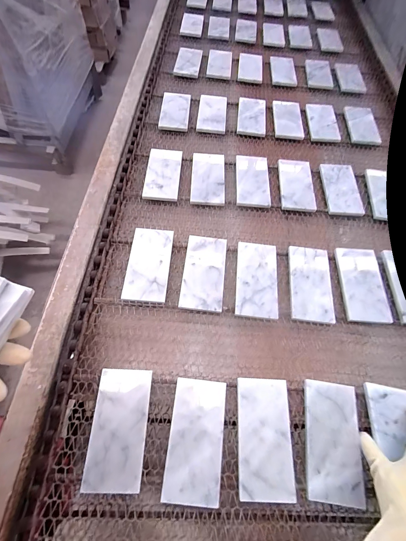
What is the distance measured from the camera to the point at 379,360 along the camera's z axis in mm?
476

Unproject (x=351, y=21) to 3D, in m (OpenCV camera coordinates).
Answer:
(0.654, -1.098, 1.140)

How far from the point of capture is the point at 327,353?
18.80 inches

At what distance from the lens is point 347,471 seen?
1.245 feet

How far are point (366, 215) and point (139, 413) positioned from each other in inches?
25.48

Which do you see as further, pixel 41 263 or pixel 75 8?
pixel 75 8

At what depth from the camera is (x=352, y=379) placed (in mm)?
457

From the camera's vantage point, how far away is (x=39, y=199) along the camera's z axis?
179.8cm

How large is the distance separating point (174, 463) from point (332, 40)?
149.1cm

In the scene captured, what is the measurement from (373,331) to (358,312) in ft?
0.169

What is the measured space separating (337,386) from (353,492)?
5.49 inches

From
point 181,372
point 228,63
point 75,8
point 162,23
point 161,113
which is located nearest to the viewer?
point 181,372

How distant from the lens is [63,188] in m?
1.781

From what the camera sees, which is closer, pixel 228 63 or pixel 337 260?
pixel 337 260

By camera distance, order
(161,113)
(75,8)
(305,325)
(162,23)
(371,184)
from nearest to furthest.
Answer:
(305,325) → (371,184) → (161,113) → (162,23) → (75,8)

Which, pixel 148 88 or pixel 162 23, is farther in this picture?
pixel 162 23

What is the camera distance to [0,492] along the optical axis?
342mm

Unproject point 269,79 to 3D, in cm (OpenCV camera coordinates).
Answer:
(23.4, -66.7, 90.1)

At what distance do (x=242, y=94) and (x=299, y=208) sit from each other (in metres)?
0.508

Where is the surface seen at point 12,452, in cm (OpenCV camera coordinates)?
(-26.7, 25.6, 36.3)

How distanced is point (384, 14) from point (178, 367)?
5.567 ft

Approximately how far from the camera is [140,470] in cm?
36.5

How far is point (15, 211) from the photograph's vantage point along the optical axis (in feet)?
3.901
